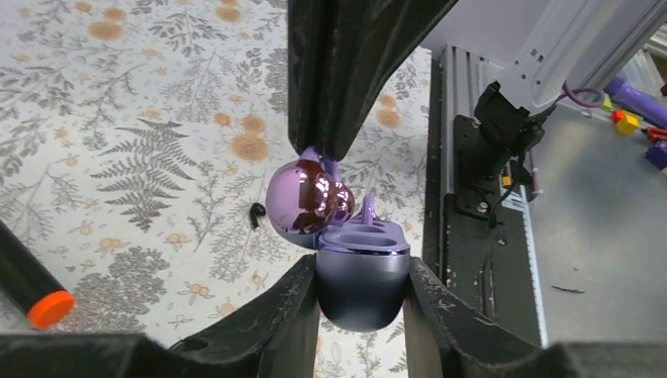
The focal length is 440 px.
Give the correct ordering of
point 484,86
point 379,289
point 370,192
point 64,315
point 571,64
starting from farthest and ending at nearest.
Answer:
point 484,86
point 370,192
point 571,64
point 64,315
point 379,289

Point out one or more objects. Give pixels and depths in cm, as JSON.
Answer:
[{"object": "charging case", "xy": [362, 303], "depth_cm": 11.8}]

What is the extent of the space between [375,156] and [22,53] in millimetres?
447

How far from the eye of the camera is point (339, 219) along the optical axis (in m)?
0.127

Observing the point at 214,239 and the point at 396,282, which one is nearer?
the point at 396,282

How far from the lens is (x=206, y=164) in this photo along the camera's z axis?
0.520 metres

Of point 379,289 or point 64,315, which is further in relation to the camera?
point 64,315

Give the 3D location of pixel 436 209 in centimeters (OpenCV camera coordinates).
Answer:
(13.8, 2.8, 57.2)

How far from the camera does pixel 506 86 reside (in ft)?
1.667

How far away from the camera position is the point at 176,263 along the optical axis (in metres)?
0.436

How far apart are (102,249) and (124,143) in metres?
0.137

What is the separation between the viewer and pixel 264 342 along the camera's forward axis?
75 millimetres

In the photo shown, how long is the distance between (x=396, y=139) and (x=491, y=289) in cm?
25.1

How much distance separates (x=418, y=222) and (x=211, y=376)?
0.516 m

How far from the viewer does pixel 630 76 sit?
974 millimetres

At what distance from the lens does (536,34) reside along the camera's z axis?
45.2 cm

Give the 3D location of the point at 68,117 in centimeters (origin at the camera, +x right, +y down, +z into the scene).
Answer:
(-29.6, -7.9, 51.2)

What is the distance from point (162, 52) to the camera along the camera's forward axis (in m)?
0.619
